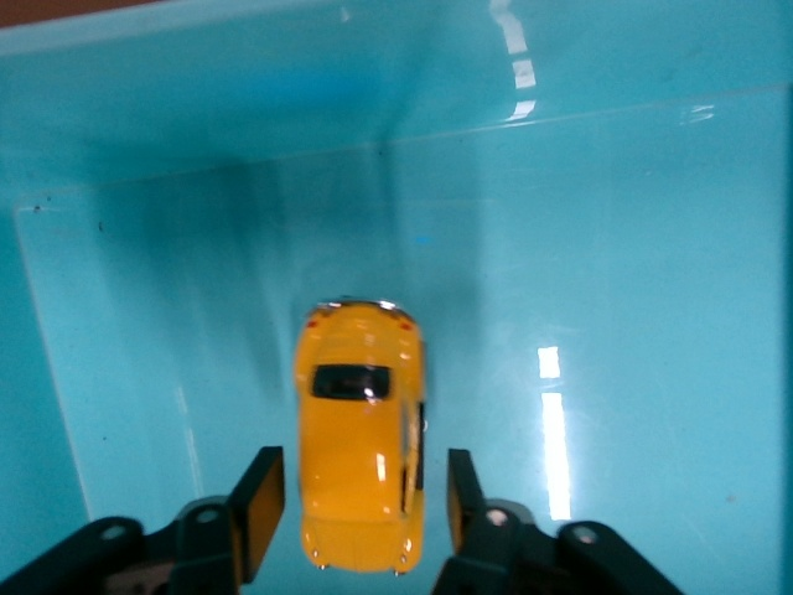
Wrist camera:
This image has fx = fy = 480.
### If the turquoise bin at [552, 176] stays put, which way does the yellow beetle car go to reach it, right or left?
right

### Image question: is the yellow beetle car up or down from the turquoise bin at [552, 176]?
down

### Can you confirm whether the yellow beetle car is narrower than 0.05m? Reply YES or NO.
YES

